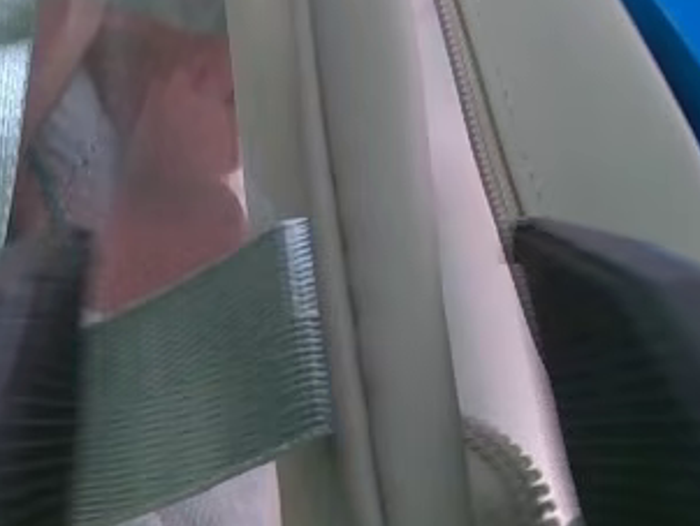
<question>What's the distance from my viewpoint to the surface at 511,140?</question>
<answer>about 12.4 cm</answer>
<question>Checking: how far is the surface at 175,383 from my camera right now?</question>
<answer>about 9.1 cm</answer>
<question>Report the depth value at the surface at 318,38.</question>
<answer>about 10.2 cm</answer>
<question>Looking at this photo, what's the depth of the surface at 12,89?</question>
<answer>about 12.0 cm</answer>
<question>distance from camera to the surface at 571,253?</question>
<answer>about 9.4 cm</answer>
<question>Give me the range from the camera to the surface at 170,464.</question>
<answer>about 9.2 cm</answer>
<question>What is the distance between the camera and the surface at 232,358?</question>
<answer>about 9.0 cm</answer>
